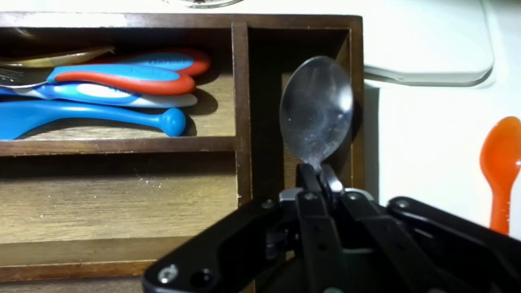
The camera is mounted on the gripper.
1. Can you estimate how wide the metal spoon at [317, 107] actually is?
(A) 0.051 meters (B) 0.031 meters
(A) 0.051 meters
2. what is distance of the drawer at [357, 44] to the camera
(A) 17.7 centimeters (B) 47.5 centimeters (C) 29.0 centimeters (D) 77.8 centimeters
(A) 17.7 centimeters
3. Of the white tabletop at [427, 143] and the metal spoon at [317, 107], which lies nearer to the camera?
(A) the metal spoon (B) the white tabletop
(A) the metal spoon
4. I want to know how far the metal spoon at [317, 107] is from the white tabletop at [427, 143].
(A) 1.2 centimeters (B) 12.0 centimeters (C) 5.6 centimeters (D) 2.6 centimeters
(B) 12.0 centimeters
